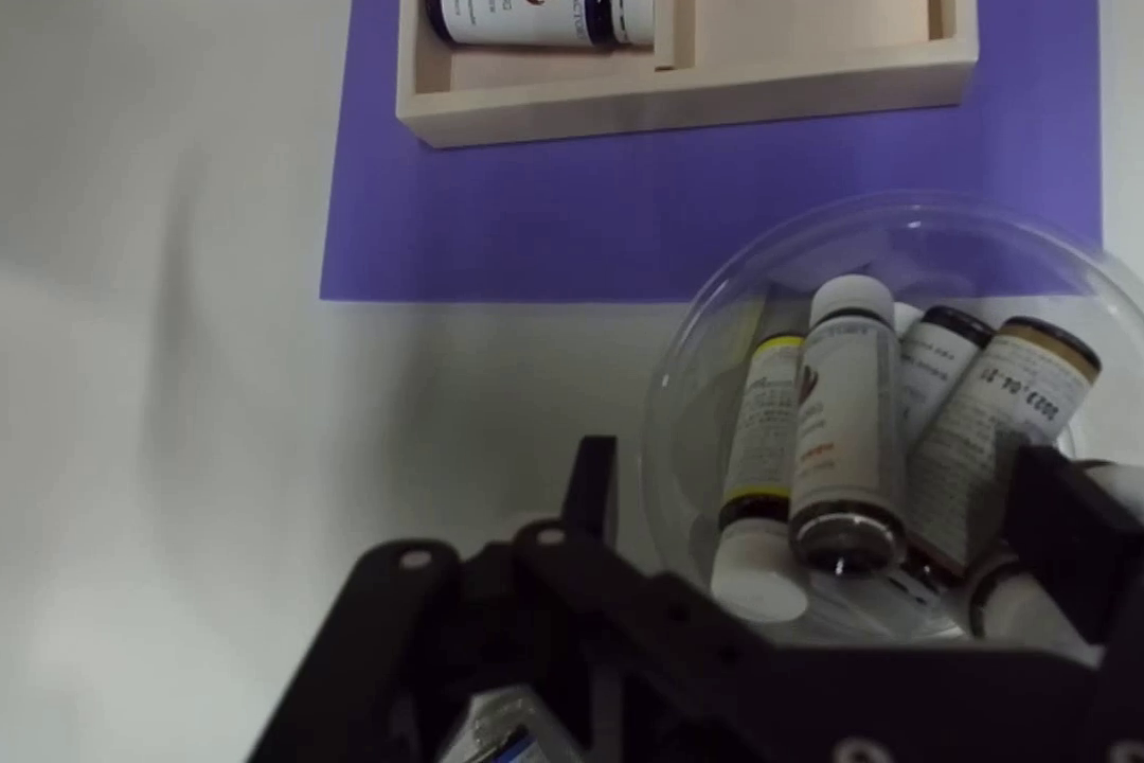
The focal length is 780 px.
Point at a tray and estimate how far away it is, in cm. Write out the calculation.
Position in the image: (680, 105)
Opposite edges: (397, 73), (968, 73)
Size in the image = 968 - 397 = 571 px
Physical size: about 17.9 cm
Depth = focal length * physical size / size in the image = 780 * 17.9 / 571 = 24.5 cm
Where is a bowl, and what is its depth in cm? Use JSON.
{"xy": [913, 201], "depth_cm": 24.3}
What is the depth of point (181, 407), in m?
0.287
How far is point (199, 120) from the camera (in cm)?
30.3
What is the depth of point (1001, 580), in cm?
15.8
